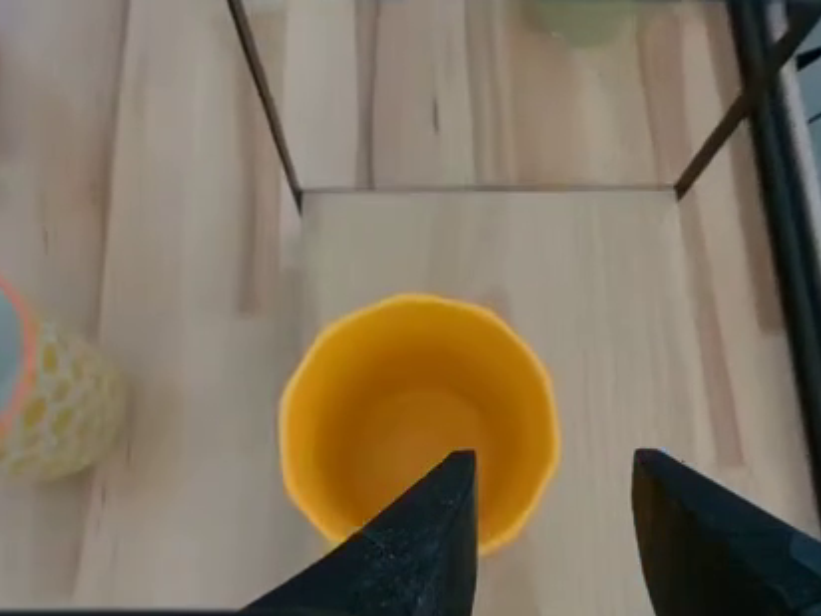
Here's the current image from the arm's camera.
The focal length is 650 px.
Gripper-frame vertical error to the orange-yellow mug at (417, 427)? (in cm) down 7.7 centimeters
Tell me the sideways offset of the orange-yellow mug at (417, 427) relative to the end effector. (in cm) left 4.9 centimeters
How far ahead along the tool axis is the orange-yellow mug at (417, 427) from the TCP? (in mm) 174 millimeters
